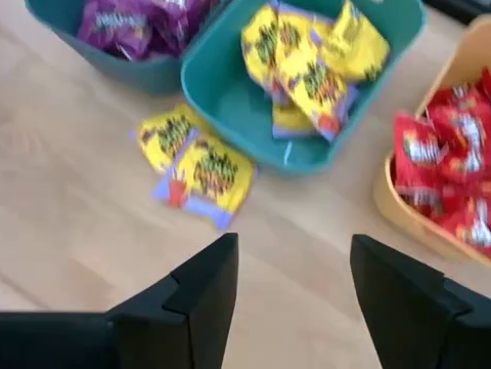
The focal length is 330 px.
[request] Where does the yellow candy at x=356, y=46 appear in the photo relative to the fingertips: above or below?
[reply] above
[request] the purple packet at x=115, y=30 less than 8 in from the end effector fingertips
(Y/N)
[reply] N
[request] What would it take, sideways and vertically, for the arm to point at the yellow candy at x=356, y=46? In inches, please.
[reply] right 3.1 in, up 2.8 in
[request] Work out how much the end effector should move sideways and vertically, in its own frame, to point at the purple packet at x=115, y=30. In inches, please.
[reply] left 6.2 in, up 3.4 in
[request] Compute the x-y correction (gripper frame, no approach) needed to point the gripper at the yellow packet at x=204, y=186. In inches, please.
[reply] left 2.7 in, down 2.1 in
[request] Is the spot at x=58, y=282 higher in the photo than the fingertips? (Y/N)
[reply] N
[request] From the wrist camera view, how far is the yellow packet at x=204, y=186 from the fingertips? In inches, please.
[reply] approximately 8.6 in
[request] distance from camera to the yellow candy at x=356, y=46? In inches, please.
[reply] approximately 12.5 in
